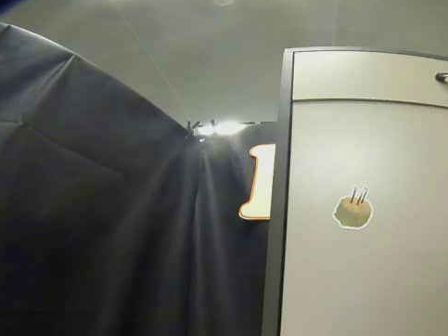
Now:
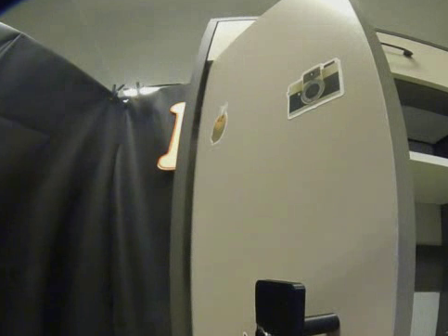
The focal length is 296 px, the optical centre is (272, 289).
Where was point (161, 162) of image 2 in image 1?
[243, 211]
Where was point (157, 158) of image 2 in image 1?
[238, 205]
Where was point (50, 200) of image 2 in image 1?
[125, 243]
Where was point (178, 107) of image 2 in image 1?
[258, 151]
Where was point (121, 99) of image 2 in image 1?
[197, 138]
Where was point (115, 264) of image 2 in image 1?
[192, 312]
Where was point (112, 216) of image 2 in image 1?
[191, 262]
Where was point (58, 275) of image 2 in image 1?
[131, 321]
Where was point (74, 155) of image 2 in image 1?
[151, 197]
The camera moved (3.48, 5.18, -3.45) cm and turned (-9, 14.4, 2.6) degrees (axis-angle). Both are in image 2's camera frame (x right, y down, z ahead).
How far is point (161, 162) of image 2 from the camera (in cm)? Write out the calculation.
Match in image 1: (243, 211)
Lens distortion: too large to triangulate
Depth ≈ 79.1 cm
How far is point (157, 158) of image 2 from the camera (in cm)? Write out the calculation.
Match in image 1: (238, 205)
Lens distortion: too large to triangulate
Depth ≈ 82.8 cm
